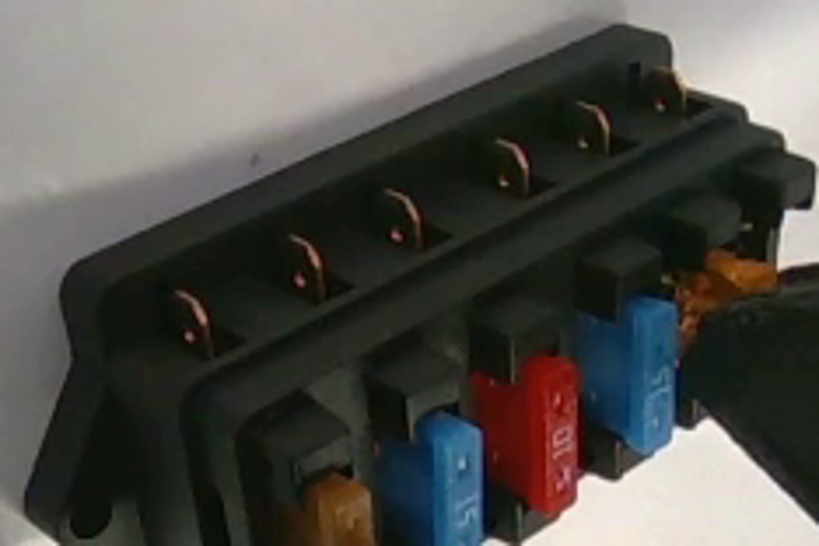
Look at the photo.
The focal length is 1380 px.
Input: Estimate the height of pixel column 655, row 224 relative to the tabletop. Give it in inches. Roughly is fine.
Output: 1 inch.
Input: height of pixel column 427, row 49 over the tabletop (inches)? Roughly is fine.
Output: 0 inches.
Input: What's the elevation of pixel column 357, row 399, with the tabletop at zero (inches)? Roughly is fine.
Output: 1 inch.
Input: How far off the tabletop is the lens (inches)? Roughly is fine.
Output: 5 inches.
